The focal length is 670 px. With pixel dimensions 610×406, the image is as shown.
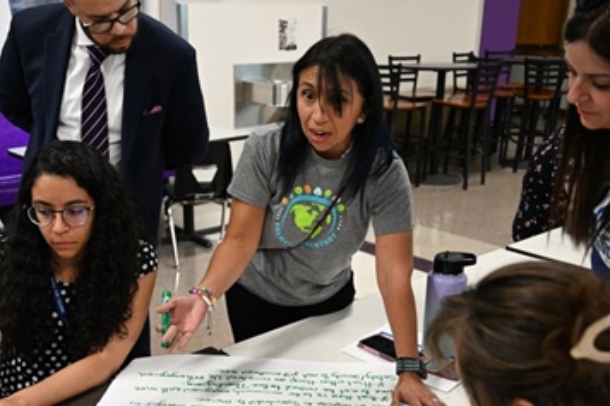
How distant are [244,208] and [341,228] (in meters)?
0.23

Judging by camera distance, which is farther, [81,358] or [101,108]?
[101,108]

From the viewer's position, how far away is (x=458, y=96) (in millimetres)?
6636

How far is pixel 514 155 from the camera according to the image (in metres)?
7.71

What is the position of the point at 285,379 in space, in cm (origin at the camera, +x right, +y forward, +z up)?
(-4, 125, -34)

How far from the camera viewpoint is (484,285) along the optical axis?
2.62 ft

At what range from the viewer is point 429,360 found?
53.1 inches

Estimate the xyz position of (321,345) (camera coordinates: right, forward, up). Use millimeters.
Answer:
(35, 1443, -310)

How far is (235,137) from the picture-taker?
4234 millimetres

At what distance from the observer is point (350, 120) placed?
143cm

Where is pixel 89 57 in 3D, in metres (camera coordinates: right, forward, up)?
(-0.62, 1.90, 0.42)

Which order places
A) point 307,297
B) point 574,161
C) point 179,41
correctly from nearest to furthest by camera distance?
1. point 574,161
2. point 307,297
3. point 179,41

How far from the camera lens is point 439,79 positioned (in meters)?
6.32

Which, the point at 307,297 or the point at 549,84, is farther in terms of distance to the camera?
the point at 549,84

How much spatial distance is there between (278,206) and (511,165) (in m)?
6.11

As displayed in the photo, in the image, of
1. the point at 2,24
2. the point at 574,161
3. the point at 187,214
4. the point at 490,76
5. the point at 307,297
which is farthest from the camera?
the point at 490,76

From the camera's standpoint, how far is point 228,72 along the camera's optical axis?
212 inches

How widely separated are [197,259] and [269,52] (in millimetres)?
2158

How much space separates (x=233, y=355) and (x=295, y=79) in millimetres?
591

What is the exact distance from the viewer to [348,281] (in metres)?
1.73

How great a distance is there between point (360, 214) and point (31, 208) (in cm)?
72

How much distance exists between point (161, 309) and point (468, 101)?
532 cm

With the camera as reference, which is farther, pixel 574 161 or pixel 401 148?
pixel 401 148
